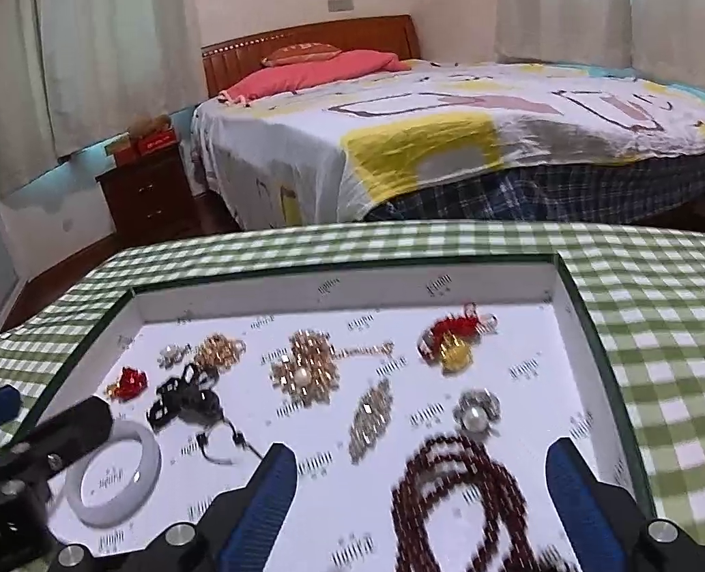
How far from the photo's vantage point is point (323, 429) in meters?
0.199

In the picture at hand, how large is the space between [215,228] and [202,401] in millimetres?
1914

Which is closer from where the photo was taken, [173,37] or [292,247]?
[292,247]

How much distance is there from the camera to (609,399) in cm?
14.4

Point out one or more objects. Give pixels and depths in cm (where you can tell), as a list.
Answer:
- pale jade bangle [117,482]
- dark red bead necklace [461,533]
- shallow white tray [581,322]: 19.0 cm

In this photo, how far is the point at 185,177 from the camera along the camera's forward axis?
1.982m

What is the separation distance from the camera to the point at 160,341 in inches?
11.90

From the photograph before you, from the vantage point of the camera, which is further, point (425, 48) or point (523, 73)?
point (425, 48)

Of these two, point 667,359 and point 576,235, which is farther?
point 576,235

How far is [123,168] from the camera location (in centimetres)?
181.9

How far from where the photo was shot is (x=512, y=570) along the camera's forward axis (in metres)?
0.114

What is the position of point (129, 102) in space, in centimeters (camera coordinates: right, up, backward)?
(-125.1, 102.9, -190.8)

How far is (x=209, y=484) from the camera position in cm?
18.1

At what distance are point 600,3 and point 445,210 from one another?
147.2cm

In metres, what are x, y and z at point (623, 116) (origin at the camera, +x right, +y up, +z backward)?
(0.554, 0.392, -0.710)

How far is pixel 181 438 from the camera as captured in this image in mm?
211

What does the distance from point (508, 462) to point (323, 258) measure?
278 mm

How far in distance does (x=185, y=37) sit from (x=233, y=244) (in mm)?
2100
